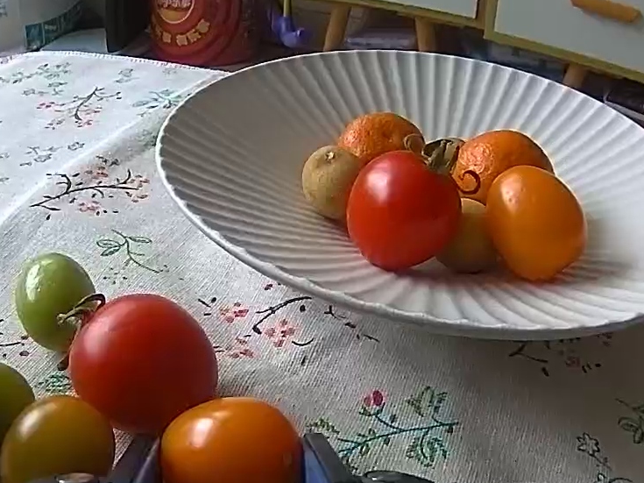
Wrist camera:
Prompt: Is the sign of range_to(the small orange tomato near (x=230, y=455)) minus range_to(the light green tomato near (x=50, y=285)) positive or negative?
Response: negative

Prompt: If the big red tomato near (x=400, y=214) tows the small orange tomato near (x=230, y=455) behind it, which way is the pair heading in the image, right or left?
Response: right

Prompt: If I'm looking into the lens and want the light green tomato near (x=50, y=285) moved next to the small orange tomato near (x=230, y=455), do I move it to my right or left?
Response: left

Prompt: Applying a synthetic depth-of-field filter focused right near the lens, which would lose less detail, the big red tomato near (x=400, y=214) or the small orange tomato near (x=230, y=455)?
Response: the small orange tomato

